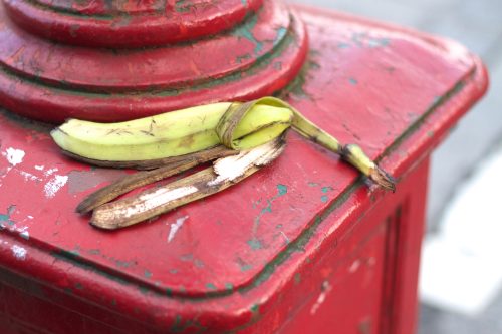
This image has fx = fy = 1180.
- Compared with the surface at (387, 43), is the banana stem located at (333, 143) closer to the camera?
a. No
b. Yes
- b
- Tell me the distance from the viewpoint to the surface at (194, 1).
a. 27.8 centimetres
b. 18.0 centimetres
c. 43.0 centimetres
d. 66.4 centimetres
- d
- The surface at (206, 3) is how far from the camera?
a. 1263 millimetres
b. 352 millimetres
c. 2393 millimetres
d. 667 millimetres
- d
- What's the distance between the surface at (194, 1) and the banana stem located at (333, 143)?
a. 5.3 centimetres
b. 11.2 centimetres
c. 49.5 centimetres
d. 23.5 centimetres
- b
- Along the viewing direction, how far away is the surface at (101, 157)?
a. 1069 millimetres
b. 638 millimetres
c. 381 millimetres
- b
